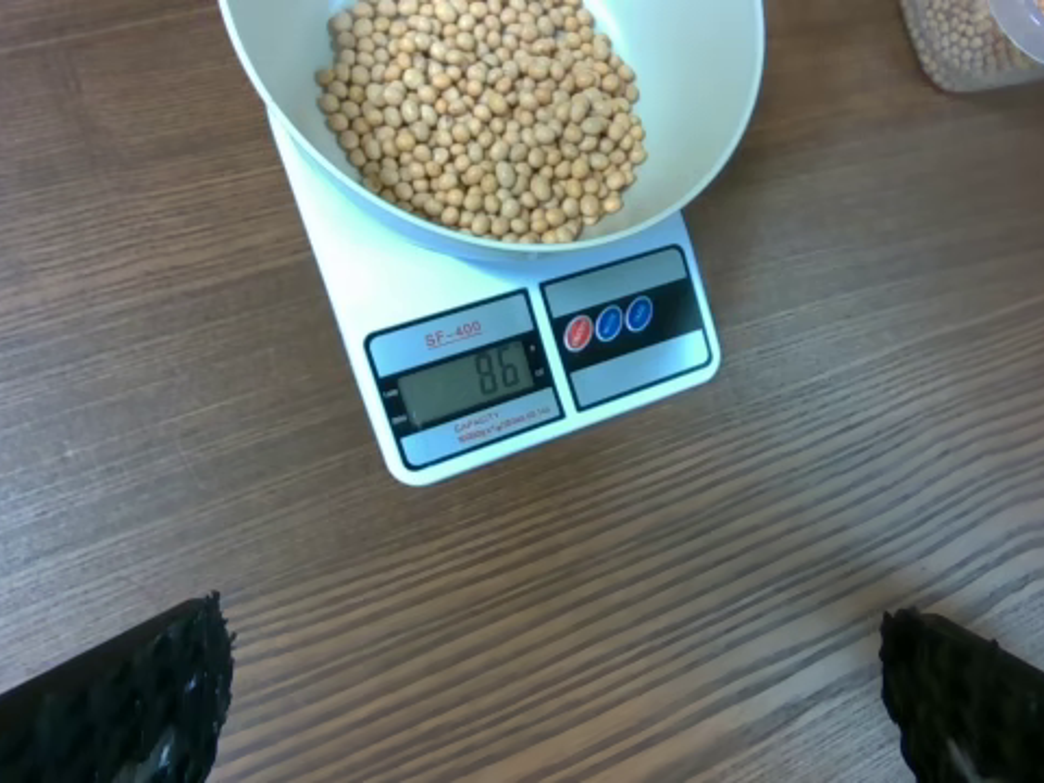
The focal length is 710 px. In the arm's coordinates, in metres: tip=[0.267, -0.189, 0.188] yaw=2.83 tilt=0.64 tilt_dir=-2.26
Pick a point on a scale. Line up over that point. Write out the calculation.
Scale: pixel (638, 377)
Where the gripper would land: (440, 536)
Gap right in the picture ≈ 0.080 m
Gap up in the picture ≈ 0.068 m
Picture right, in the arm's axes = (cos(yaw), sin(yaw)) = (cos(2.83), sin(2.83)) = (-0.952, 0.307)
Picture up, in the arm's axes = (-sin(yaw), cos(yaw)) = (-0.307, -0.952)
Move = gap right × picture right + gap up × picture up = 0.080 × (-0.952, 0.307) + 0.068 × (-0.307, -0.952) = (-0.097, -0.040) m
New position = tip + move = (0.267, -0.189) + (-0.097, -0.040) = (0.170, -0.229) m
Length of the move = √((-0.097)² + (-0.040)²) = 0.105 m
Lined up to begin with (within 0.02 m)? 0.105 ≥ 0.02, so no
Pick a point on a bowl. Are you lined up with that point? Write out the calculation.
Bowl: pixel (723, 148)
Where the gripper would land: (440, 536)
Gap right in the picture ≈ 0.077 m
Gap up in the picture ≈ 0.130 m
Picture right, in the arm's axes = (cos(yaw), sin(yaw)) = (cos(2.83), sin(2.83)) = (-0.952, 0.307)
Picture up, in the arm's axes = (-sin(yaw), cos(yaw)) = (-0.307, -0.952)
Move = gap right × picture right + gap up × picture up = 0.077 × (-0.952, 0.307) + 0.130 × (-0.307, -0.952) = (-0.113, -0.100) m
New position = tip + move = (0.267, -0.189) + (-0.113, -0.100) = (0.154, -0.289) m
Length of the move = √((-0.113)² + (-0.100)²) = 0.151 m
Lined up (within 0.02 m)? 0.151 ≥ 0.02, so no
